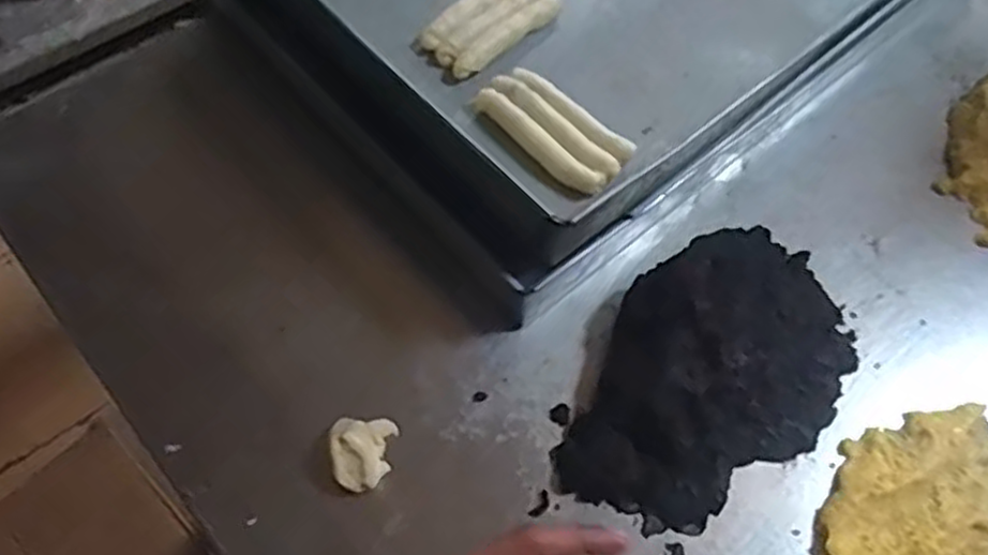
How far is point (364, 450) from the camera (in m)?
0.460
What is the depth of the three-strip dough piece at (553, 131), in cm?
52.0
